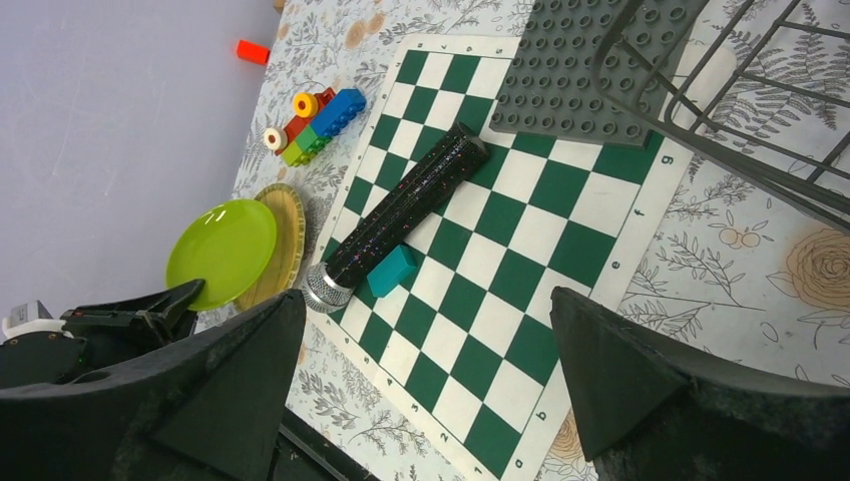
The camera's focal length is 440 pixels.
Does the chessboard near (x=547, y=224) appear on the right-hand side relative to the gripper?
yes
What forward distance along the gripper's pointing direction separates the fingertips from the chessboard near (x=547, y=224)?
About 5 in.
